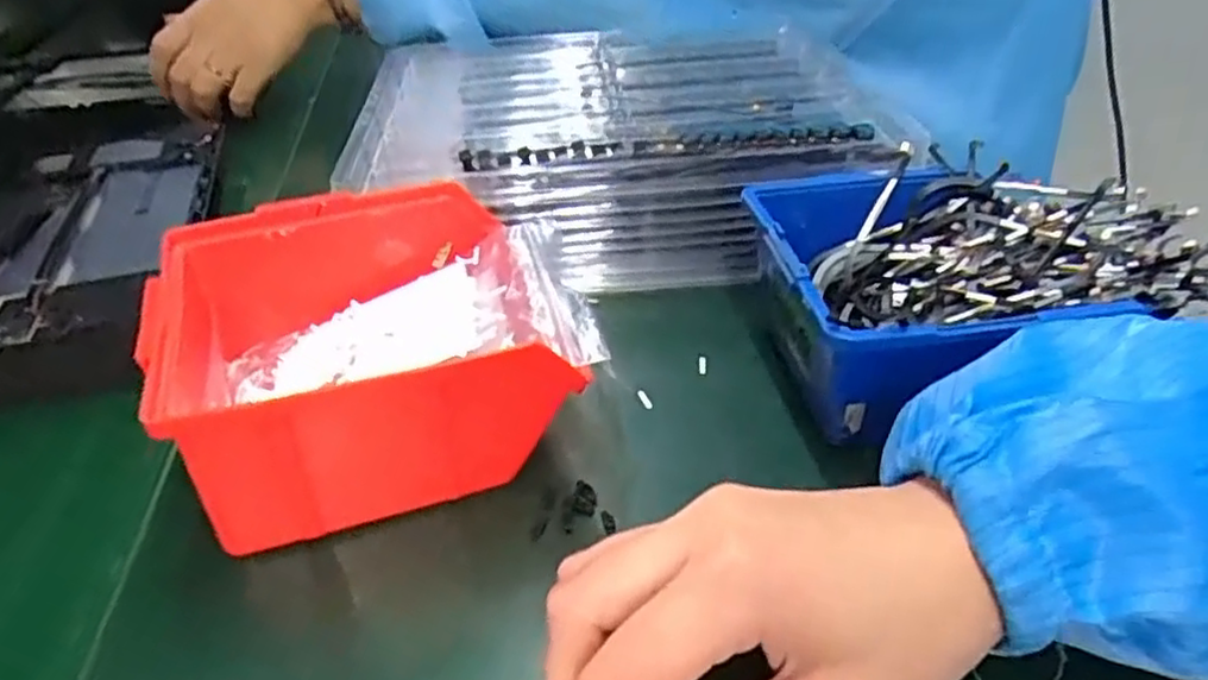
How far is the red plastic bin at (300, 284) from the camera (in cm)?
30.7
